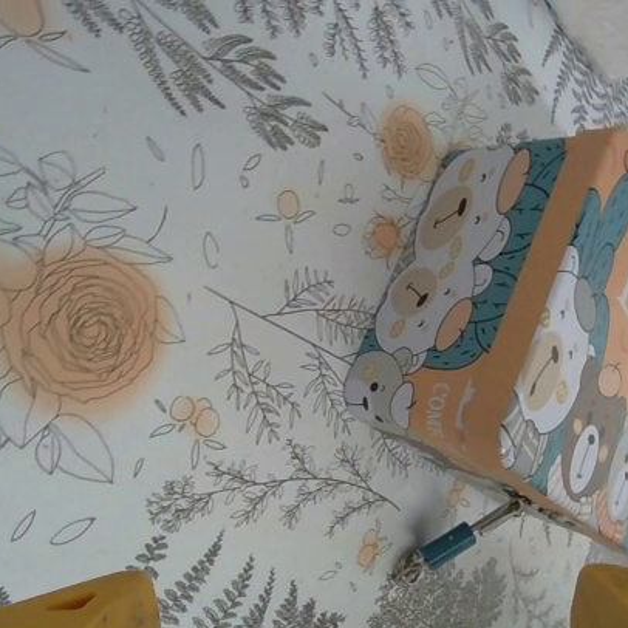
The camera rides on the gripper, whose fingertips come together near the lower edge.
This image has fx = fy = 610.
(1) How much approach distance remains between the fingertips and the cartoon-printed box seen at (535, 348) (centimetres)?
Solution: 10.7
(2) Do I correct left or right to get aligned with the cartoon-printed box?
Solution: right
